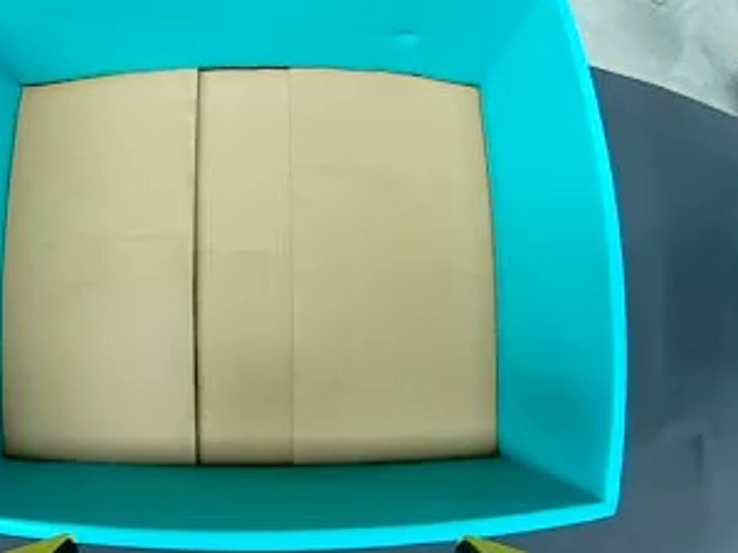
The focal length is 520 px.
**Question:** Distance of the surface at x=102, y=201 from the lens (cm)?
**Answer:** I'd say 32.4 centimeters.

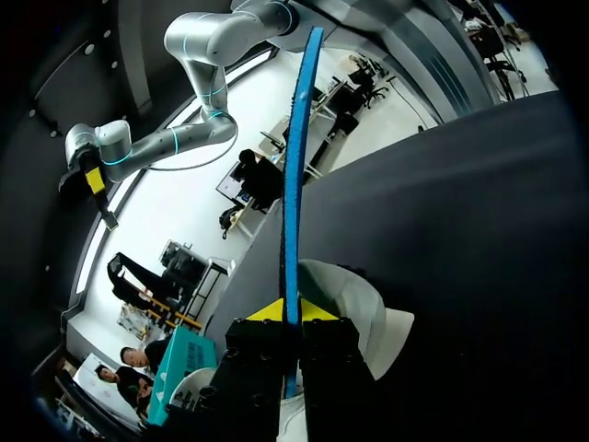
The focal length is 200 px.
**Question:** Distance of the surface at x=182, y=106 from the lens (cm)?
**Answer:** I'd say 228.6 centimeters.

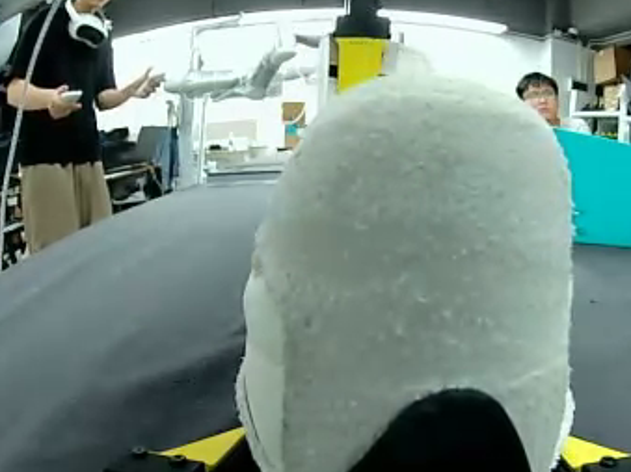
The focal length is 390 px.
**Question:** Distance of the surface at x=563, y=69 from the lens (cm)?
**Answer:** I'd say 405.1 centimeters.

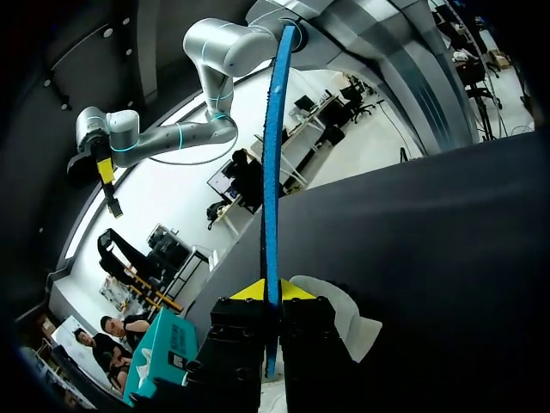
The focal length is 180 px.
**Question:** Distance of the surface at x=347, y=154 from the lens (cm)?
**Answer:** I'd say 256.4 centimeters.

